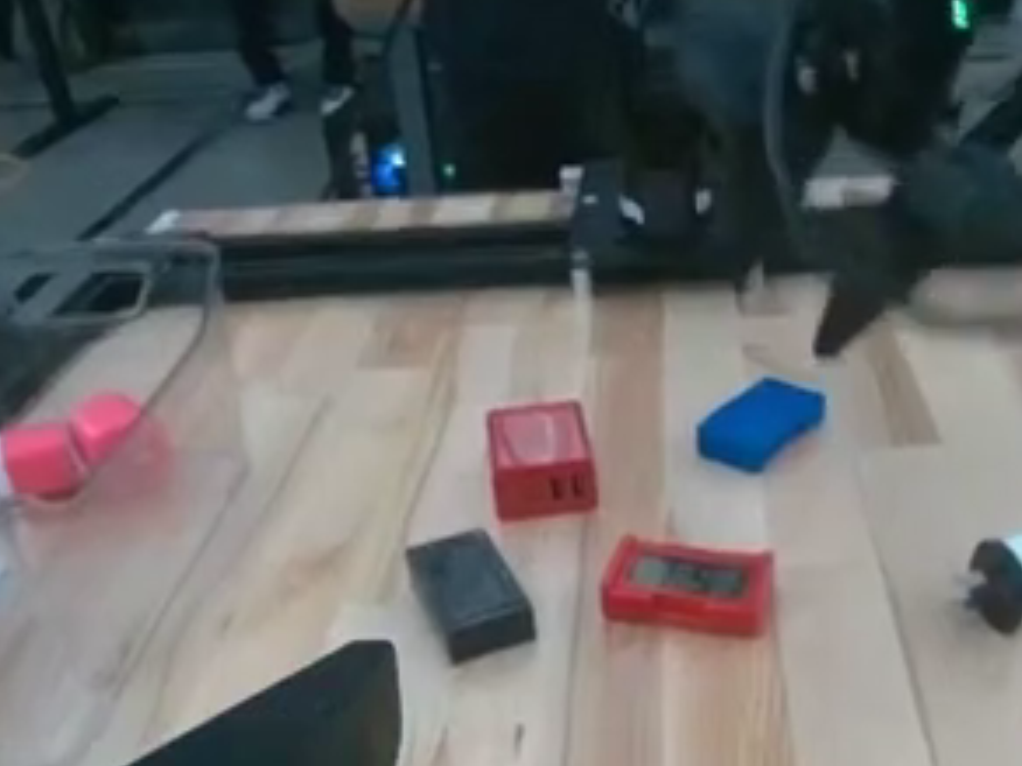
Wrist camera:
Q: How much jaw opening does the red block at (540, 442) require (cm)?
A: about 4.5 centimetres
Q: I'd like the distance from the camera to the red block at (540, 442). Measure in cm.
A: about 51.9 centimetres
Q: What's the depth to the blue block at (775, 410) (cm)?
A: about 55.4 centimetres
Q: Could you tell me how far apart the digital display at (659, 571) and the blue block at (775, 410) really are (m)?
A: about 0.137 metres
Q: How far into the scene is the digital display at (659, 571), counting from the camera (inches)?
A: about 17.8 inches
